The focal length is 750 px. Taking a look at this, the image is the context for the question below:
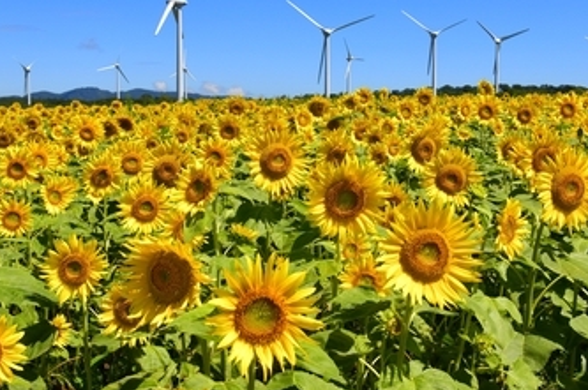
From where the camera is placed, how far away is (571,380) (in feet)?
11.9

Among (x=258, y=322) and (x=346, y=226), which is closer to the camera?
(x=258, y=322)

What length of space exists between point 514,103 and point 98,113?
33.2 feet

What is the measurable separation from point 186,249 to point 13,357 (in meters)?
1.52

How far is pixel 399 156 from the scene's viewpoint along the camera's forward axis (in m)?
8.35

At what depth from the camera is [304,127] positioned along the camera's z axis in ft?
33.8

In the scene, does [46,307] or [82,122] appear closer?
[46,307]

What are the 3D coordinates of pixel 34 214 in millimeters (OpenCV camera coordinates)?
(-2807, 209, 8101)

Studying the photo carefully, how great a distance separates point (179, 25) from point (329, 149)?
1178 inches

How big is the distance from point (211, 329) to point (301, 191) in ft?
12.5

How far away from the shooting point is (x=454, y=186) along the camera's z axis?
6158 mm

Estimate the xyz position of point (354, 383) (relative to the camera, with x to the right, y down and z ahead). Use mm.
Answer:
(318, 1000, 3998)

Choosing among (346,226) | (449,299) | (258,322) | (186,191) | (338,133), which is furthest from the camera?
(338,133)

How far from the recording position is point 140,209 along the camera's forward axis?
19.7 ft

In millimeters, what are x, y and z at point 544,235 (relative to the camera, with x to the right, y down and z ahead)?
(1909, 308, 5756)

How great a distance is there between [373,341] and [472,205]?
107 inches

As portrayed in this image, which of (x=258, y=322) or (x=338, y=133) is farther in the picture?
(x=338, y=133)

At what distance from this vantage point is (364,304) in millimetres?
3388

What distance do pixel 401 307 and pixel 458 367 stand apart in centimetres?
93

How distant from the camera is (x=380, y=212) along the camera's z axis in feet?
14.5

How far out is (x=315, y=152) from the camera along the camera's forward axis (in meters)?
7.91

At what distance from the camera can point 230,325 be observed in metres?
2.95

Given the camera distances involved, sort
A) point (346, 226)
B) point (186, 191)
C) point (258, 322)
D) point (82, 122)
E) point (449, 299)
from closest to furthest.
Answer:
point (258, 322), point (449, 299), point (346, 226), point (186, 191), point (82, 122)
